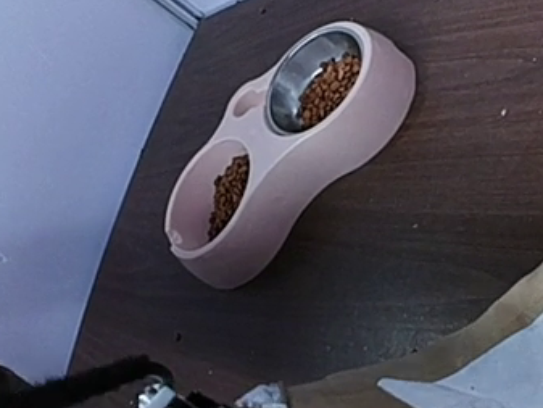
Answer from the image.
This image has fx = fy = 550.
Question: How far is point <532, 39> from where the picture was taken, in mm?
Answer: 399 mm

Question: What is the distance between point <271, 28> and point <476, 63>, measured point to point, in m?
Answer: 0.352 m

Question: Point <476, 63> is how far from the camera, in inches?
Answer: 17.0 in

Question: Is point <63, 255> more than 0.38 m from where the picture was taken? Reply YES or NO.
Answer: YES

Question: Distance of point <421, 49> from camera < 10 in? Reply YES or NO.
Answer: NO

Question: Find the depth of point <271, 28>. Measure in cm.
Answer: 71.5 cm

